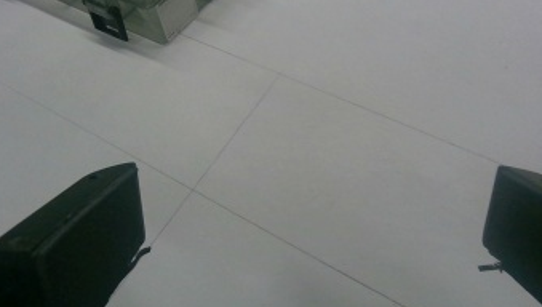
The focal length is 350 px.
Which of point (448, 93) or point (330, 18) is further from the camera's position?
point (330, 18)

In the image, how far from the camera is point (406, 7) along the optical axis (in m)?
0.251

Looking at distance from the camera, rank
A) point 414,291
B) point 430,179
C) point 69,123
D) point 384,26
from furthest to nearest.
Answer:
point 384,26 → point 69,123 → point 430,179 → point 414,291

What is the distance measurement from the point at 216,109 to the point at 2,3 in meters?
0.205

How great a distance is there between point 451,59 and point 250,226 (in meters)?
0.169

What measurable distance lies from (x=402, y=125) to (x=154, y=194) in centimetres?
14.4

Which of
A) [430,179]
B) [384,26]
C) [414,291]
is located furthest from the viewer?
[384,26]

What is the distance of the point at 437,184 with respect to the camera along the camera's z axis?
0.181 m

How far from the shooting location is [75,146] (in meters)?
0.202

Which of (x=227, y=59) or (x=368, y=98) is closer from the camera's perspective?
(x=368, y=98)

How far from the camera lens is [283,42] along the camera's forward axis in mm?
238

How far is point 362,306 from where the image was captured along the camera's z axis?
15.3 cm

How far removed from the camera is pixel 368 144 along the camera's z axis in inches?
7.66

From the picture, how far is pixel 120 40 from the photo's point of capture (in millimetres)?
245

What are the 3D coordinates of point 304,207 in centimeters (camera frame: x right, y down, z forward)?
(1.7, 2.8, 17.7)

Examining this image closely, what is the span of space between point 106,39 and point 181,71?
0.217 ft

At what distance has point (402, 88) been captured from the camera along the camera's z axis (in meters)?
0.214

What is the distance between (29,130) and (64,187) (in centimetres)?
5.1

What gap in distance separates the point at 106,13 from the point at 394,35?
18.9 cm

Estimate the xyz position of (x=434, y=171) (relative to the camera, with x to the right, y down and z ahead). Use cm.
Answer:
(8.8, 1.0, 18.4)

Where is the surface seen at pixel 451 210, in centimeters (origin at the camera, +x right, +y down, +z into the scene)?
(9.2, 2.9, 17.3)

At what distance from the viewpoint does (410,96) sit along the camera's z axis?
0.689ft

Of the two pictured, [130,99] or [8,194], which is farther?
[130,99]
